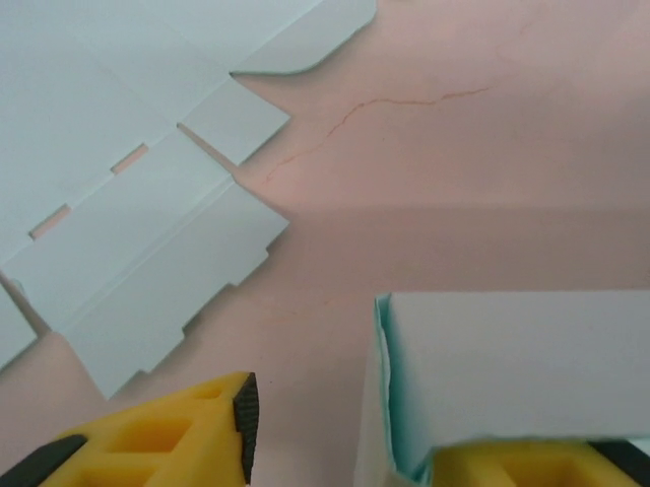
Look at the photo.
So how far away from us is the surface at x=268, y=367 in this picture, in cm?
around 15.9 cm
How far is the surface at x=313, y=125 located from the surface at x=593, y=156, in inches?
around 5.5 in
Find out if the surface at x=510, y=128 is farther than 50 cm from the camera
nope
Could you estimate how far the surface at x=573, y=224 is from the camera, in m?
around 0.184 m
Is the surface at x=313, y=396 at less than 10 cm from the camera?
nope
